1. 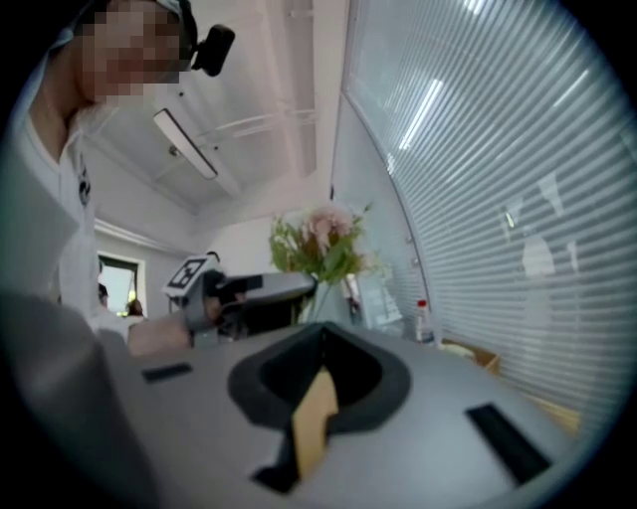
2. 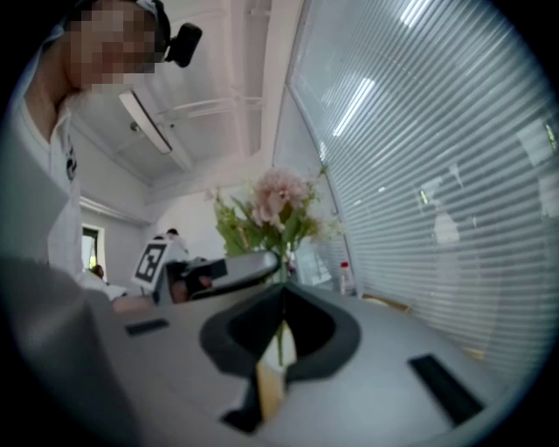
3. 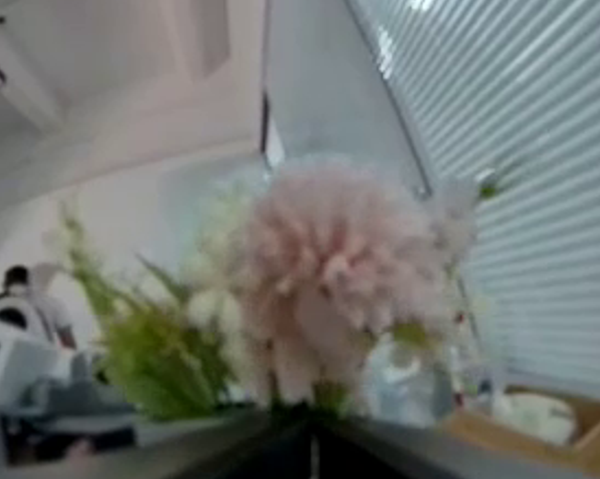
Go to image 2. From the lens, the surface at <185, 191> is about 266.7 centimeters away.
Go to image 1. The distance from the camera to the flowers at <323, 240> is 17.1 centimeters.
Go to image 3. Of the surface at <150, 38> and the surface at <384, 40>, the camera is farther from the surface at <150, 38>.
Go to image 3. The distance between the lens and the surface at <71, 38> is 222.8 centimeters.
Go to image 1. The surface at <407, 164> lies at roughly 49.9 centimeters from the camera.
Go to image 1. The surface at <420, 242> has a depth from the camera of 53.7 centimeters.
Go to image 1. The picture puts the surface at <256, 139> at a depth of 210.9 centimeters.
